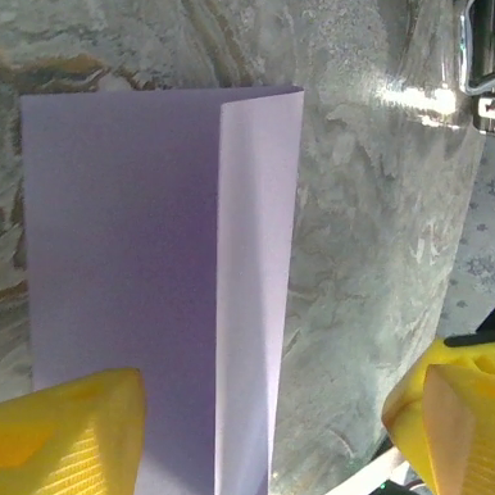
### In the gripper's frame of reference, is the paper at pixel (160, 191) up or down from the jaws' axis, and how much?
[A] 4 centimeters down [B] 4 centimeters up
B

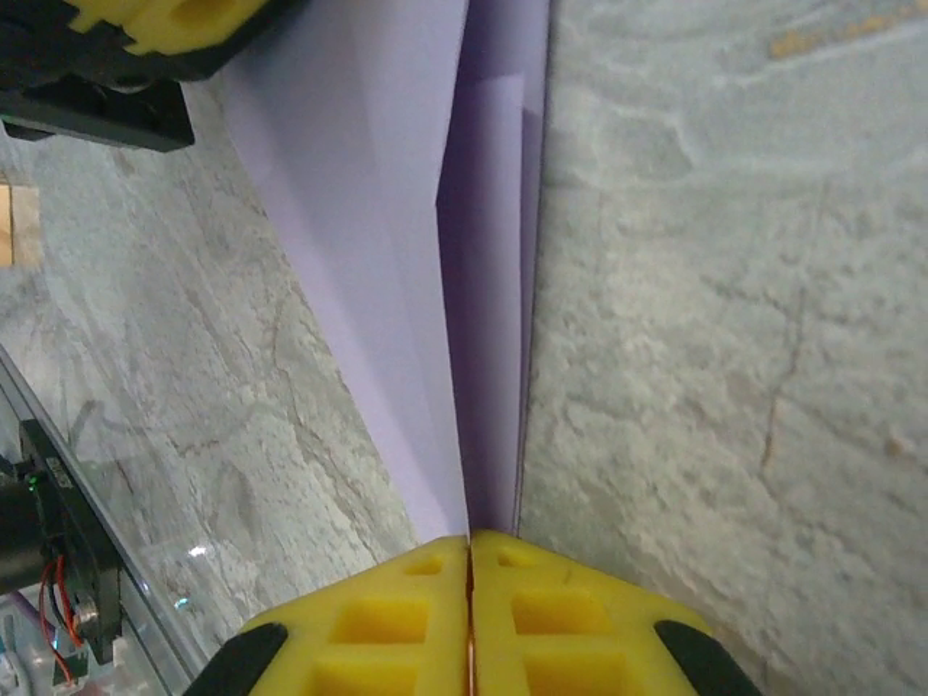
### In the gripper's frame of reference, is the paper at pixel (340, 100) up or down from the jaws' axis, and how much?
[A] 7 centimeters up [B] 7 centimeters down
A

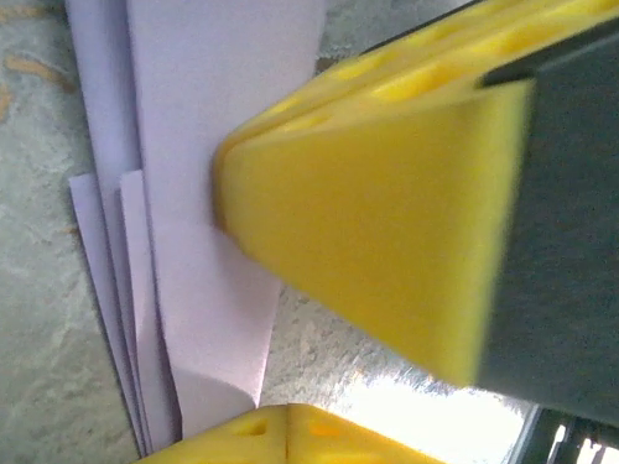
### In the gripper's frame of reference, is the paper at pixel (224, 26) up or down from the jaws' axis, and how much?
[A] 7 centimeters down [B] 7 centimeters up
B

